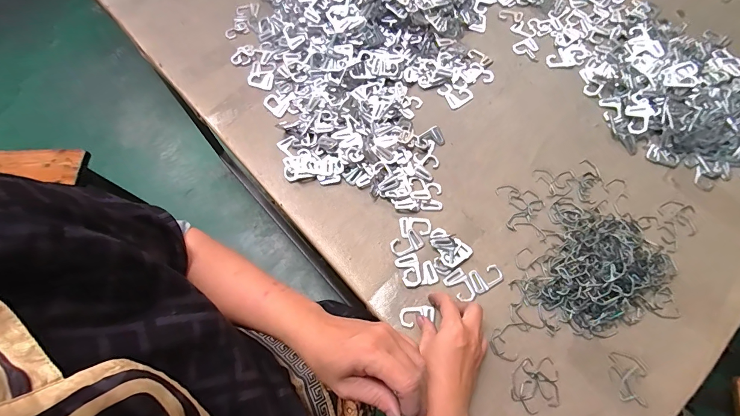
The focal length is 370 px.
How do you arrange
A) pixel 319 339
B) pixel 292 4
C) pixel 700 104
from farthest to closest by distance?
pixel 292 4 > pixel 700 104 > pixel 319 339

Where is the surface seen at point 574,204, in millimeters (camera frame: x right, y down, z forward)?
(284, -5, 508)

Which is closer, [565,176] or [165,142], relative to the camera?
[565,176]

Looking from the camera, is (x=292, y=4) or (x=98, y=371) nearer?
(x=98, y=371)

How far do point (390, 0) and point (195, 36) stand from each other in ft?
1.171

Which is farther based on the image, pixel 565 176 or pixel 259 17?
pixel 259 17

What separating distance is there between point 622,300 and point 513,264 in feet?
0.426

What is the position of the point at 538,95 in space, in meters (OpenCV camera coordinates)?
(0.270, -0.179, 0.585)

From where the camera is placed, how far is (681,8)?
679 mm

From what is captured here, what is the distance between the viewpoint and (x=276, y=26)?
0.645 meters

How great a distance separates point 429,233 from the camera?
491mm

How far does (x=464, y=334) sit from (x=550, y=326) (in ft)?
0.453

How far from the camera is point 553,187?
519 mm

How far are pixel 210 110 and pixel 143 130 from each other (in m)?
1.263

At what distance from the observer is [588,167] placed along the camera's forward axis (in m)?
0.530

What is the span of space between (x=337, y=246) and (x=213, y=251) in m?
0.161

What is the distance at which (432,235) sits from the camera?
48.8cm

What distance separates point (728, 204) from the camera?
50.2 cm

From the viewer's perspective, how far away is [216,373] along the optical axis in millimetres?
265

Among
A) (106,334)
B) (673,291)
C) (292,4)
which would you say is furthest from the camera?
(292,4)

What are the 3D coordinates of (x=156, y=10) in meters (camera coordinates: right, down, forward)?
(-0.409, -0.379, 0.702)

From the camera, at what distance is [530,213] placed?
1.654 ft

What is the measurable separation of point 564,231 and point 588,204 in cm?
5.8
